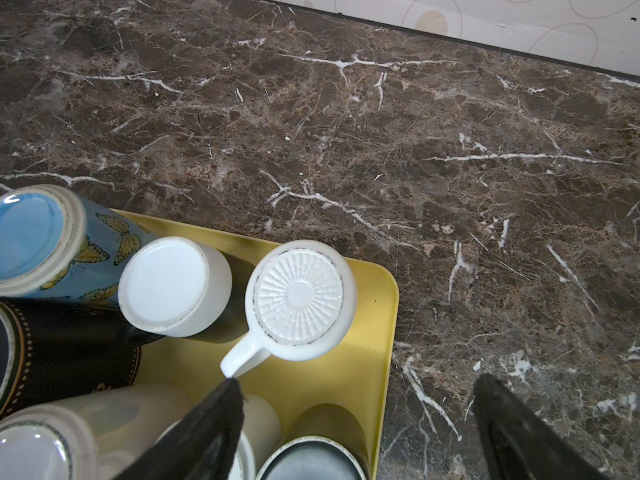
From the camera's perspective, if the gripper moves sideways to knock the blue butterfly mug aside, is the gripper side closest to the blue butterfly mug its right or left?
left
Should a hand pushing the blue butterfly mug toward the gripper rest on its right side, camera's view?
no
